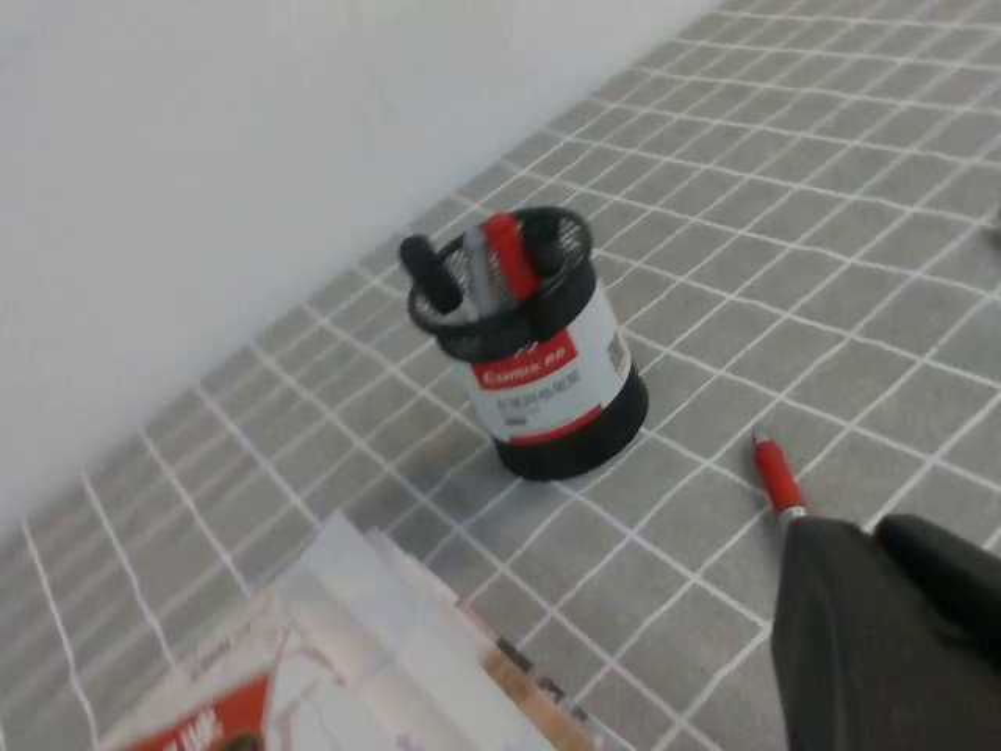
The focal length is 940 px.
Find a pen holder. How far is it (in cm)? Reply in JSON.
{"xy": [543, 368], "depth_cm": 42.2}
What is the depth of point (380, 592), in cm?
38.8
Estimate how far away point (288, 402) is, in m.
0.629
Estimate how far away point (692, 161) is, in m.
0.644
